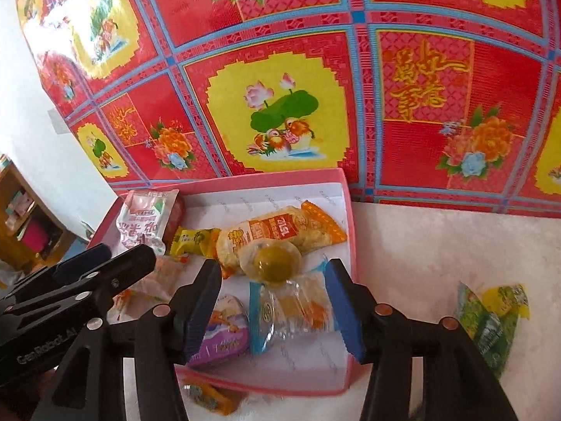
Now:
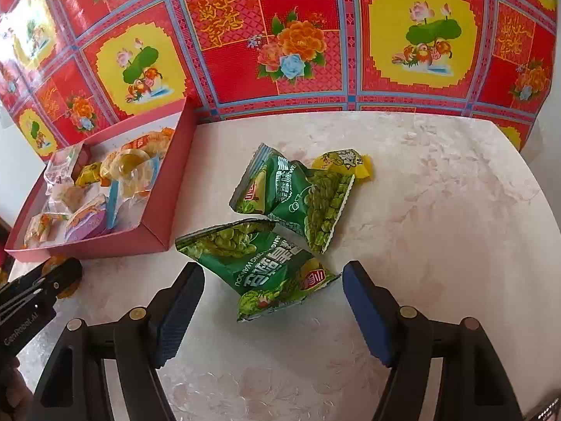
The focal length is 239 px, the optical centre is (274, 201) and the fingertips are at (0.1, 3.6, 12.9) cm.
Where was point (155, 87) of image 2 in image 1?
[299, 146]
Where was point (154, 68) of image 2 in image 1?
[304, 122]
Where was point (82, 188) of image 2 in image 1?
[181, 260]
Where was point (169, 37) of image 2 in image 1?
[342, 87]
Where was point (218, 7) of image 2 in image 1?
[422, 71]
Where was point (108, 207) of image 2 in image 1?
[250, 324]
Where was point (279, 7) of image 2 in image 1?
[487, 97]
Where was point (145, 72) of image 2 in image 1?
[289, 123]
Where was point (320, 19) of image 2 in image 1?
[515, 122]
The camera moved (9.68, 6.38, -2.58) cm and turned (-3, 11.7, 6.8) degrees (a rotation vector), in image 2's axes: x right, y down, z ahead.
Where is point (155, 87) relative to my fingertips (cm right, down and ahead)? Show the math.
Match in image 1: (299, 146)
Lens distortion: too large to triangulate
Depth by eye ≈ 19.8 cm
Right of the camera ≈ -11.9 cm
Down from the camera ≈ -11.4 cm
From the fingertips = (right, down, depth) - fingertips = (-11.9, -11.4, 19.8) - (0.1, 3.6, 12.9) = (-12.0, -15.0, 6.9) cm
Between the fingers? no
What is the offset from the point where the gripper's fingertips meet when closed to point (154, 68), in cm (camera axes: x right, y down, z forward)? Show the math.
Match in image 1: (304, 122)
Lens distortion: too large to triangulate
Depth by eye ≈ 18.0 cm
Right of the camera ≈ -11.4 cm
Down from the camera ≈ -12.6 cm
From the fingertips = (right, down, depth) - fingertips = (-11.4, -12.6, 18.0) - (0.1, 3.6, 12.9) = (-11.5, -16.2, 5.1) cm
Between the fingers? no
